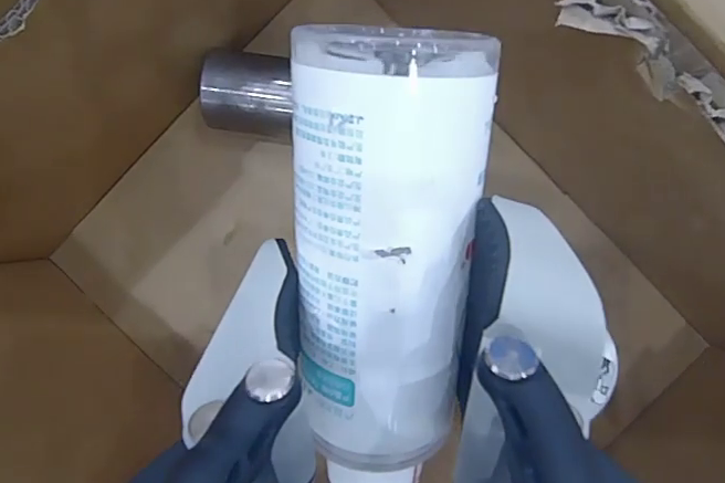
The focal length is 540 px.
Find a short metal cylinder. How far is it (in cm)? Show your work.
Position in the image: (245, 92)
Edges: (242, 131), (251, 53)
Apparent size = √((251 - 242)² + (131 - 53)²) = 79 px
True size ≈ 3.7 cm
Distance = focal length · true size / apparent size = 540 · 3.7 / 79 = 25.3 cm
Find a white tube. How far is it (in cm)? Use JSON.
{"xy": [392, 112], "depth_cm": 8.8}
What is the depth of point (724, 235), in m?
0.179
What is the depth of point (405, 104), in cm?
8.8
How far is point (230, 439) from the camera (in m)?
0.077
